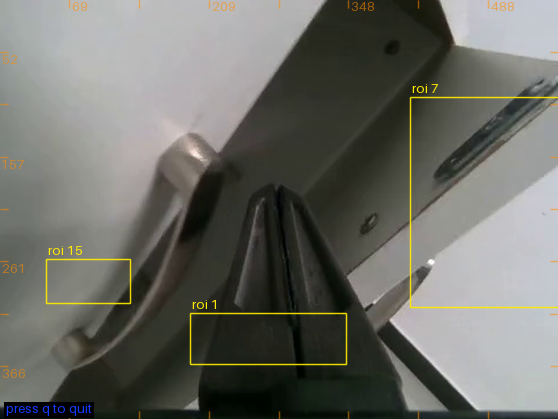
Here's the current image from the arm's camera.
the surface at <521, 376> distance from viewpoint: 4.2 feet
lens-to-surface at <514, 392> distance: 4.2 feet
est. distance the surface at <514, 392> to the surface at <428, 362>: 0.9 feet
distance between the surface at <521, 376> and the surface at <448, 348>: 0.7 feet
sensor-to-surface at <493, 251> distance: 4.1 feet
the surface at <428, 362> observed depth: 4.6 feet
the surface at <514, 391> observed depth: 4.2 feet
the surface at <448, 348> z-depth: 4.5 feet
